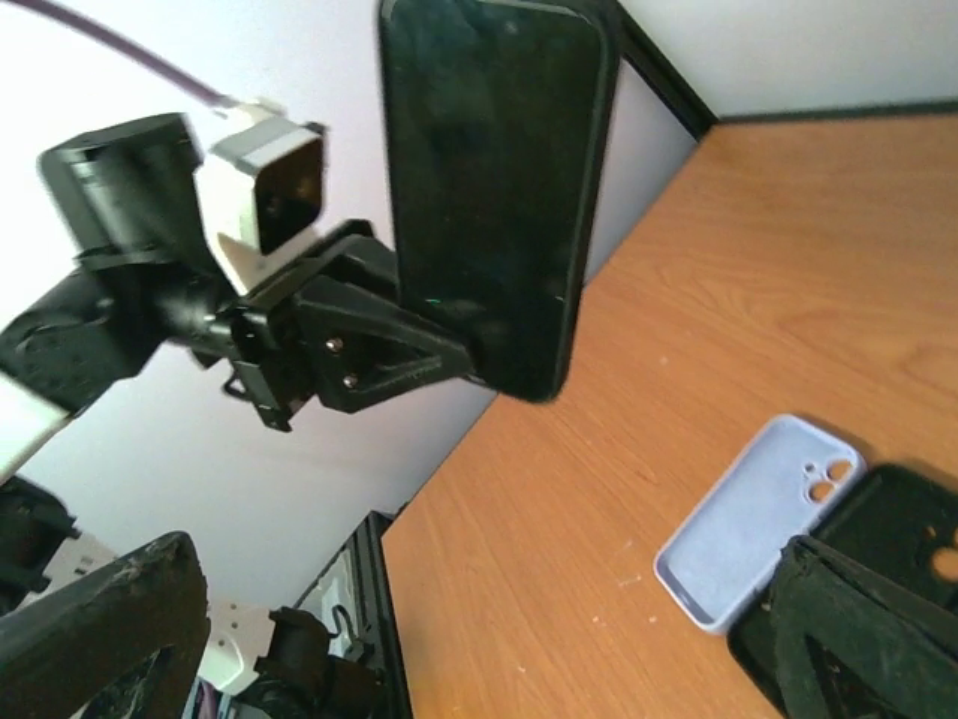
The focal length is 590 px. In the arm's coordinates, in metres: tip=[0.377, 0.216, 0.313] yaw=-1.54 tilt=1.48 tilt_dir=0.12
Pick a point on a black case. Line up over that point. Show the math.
Black case: pixel (895, 517)
Going straight down, the gripper lands: below the picture
Error right in the picture: about 0.036 m
Error up in the picture: about 0.160 m
Picture right, in the arm's axes = (cos(yaw), sin(yaw)) = (cos(-1.54), sin(-1.54)) = (0.031, -1.000)
Picture up, in the arm's axes = (-sin(yaw), cos(yaw)) = (1.000, 0.031)
Move = error right * picture right + error up * picture up = 0.036 * (0.031, -1.000) + 0.160 * (1.000, 0.031) = (0.161, -0.031) m
New position = tip + move = (0.377, 0.216) + (0.161, -0.031) = (0.538, 0.185) m
Distance to move = sqrt(0.161^2 + (-0.031)^2) = 0.164 m
Lined up before the move (within 0.02 m)? 0.164 >= 0.02, so no
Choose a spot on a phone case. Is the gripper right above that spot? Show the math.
Phone case: pixel (716, 562)
Going straight down, the gripper lands: below the picture
Error right in the picture: about -0.074 m
Error up in the picture: about 0.189 m
Picture right, in the arm's axes = (cos(yaw), sin(yaw)) = (cos(-1.54), sin(-1.54)) = (0.031, -1.000)
Picture up, in the arm's axes = (-sin(yaw), cos(yaw)) = (1.000, 0.031)
Move = error right * picture right + error up * picture up = -0.074 * (0.031, -1.000) + 0.189 * (1.000, 0.031) = (0.187, 0.080) m
New position = tip + move = (0.377, 0.216) + (0.187, 0.080) = (0.564, 0.296) m
Distance to move = sqrt(0.187^2 + 0.080^2) = 0.203 m
Lined up (within 0.02 m)? 0.203 >= 0.02, so no
